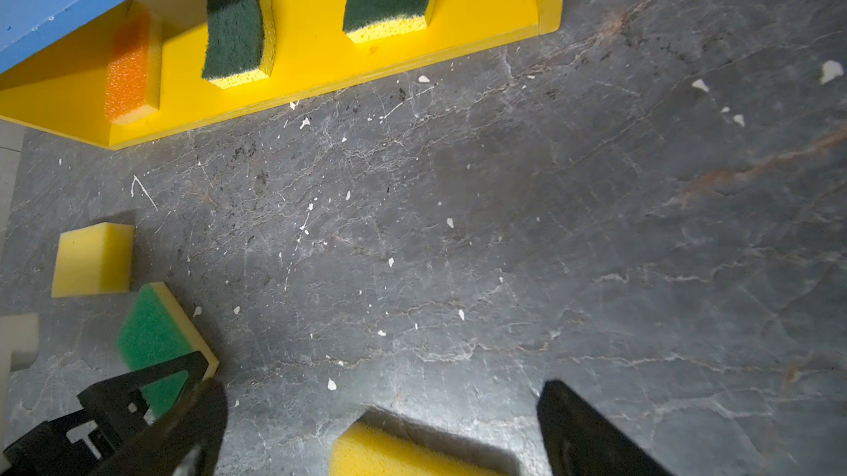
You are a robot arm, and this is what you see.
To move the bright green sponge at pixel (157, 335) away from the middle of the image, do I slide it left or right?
Left

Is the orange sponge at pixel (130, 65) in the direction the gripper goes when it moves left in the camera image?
Yes

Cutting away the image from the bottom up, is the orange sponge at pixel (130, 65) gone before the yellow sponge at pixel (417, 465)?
No

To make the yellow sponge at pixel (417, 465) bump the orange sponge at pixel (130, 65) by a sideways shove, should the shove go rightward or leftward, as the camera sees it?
Leftward

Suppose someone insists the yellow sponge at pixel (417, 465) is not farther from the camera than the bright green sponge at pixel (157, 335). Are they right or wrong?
Right

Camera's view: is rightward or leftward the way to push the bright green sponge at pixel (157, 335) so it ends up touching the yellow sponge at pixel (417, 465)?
Rightward

